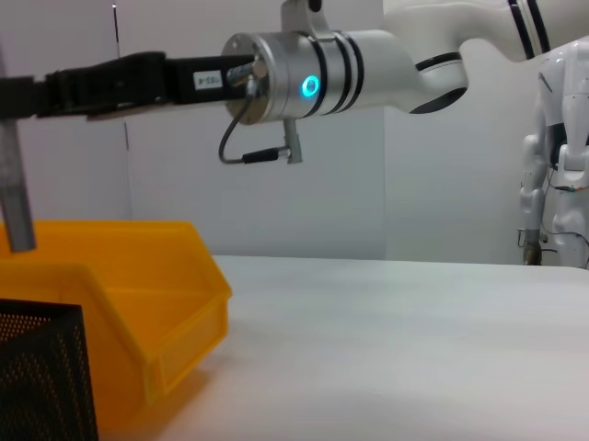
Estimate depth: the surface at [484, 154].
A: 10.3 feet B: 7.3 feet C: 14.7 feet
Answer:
B
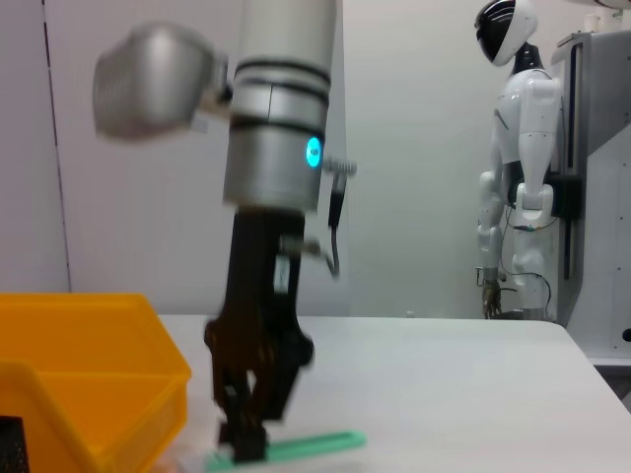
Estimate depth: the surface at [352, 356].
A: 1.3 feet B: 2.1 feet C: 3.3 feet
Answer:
B
